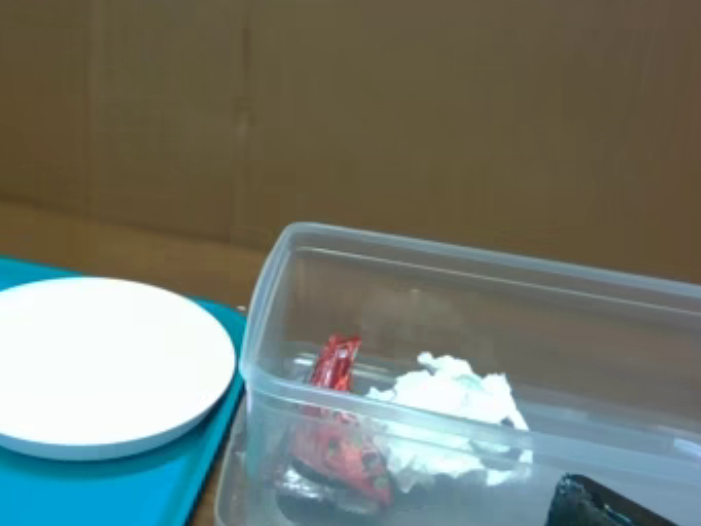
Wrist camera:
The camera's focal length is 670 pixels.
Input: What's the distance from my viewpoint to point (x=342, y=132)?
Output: roughly 0.590 m
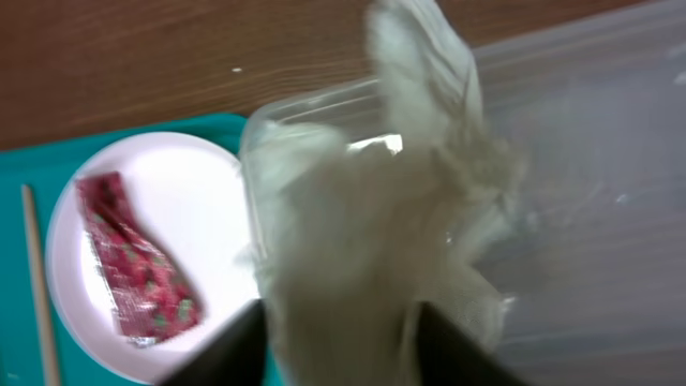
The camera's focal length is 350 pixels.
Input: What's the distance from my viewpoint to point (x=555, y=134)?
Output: roughly 0.235 m
